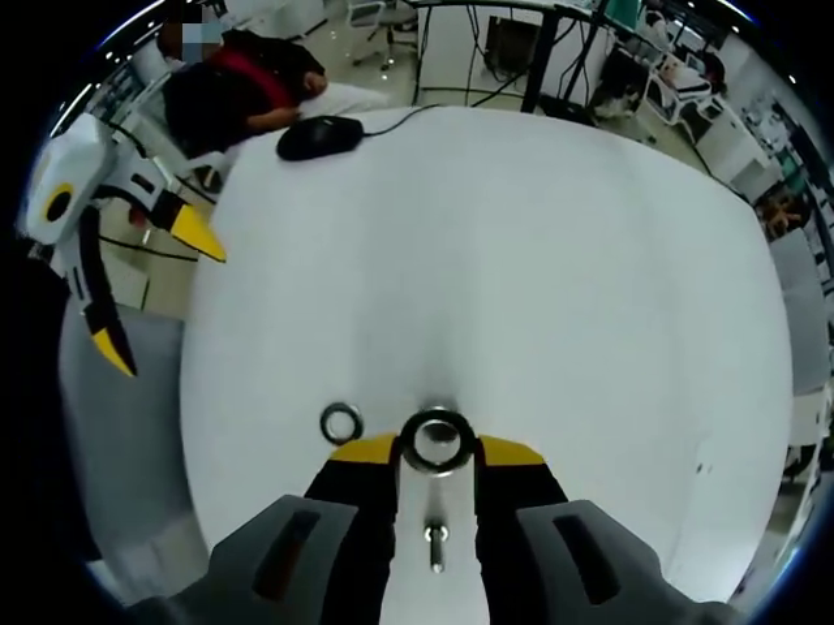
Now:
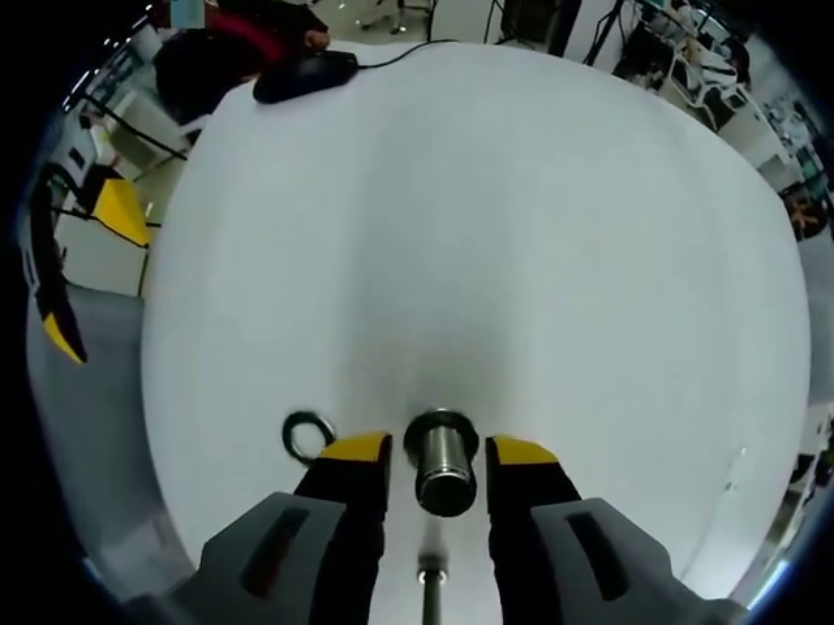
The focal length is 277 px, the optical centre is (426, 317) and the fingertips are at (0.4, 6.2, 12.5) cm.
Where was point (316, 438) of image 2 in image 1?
[347, 424]
